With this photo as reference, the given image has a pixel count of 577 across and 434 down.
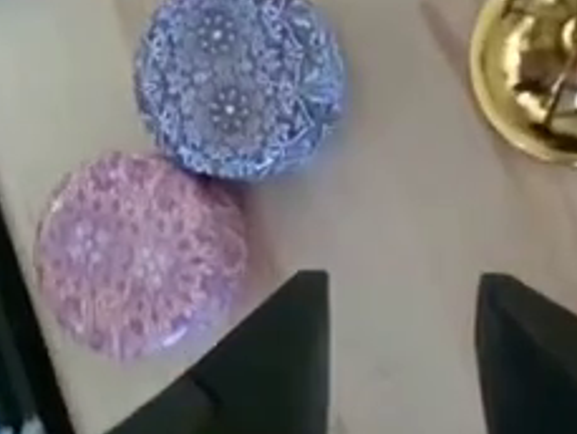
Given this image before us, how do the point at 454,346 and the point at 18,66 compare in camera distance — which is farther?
the point at 18,66

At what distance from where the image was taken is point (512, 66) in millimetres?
251

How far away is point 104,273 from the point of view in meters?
0.254

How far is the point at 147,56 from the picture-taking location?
25.1cm

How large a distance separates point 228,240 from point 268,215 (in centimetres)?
3.0

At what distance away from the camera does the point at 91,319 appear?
0.255m

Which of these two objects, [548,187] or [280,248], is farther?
[280,248]

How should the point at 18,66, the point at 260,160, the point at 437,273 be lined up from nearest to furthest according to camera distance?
1. the point at 260,160
2. the point at 437,273
3. the point at 18,66

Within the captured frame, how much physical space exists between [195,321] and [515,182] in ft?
0.352

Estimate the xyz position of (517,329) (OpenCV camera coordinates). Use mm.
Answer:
(25, 12, 87)

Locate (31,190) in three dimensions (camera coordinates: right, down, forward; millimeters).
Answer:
(-95, -10, 310)

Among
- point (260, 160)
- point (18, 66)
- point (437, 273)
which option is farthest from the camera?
point (18, 66)

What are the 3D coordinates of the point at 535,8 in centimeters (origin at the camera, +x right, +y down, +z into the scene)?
(7.7, -6.5, 24.9)

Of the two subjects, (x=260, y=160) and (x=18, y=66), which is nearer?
(x=260, y=160)

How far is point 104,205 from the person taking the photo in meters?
0.254

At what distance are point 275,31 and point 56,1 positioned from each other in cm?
11.1

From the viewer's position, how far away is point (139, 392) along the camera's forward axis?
297 mm

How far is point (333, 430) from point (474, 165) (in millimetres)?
98

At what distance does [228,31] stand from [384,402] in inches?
5.00

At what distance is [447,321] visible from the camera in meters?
0.260

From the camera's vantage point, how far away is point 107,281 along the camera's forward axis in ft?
0.831

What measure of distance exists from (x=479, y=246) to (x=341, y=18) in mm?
88

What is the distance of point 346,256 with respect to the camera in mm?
271
